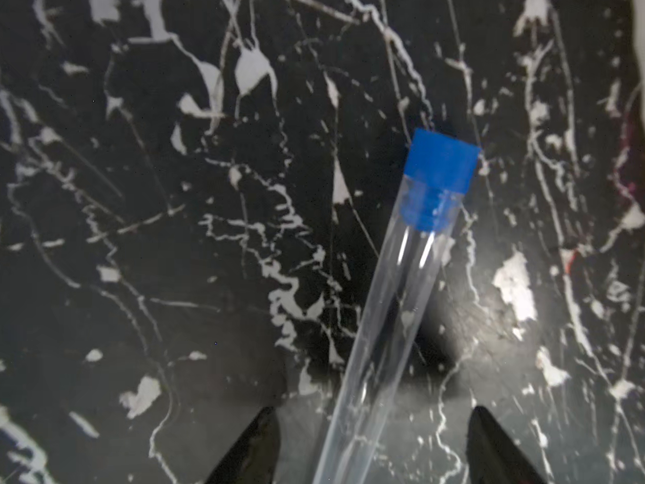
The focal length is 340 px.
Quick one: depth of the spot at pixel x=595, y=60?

Approx. 7.3 cm

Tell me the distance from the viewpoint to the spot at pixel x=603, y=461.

Approx. 10.2 cm

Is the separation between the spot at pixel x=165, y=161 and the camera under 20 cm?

Yes

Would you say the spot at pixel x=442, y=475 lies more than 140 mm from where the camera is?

No

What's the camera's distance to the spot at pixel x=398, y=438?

Approx. 10.6 cm

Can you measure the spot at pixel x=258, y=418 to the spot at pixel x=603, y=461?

Approx. 11.2 cm

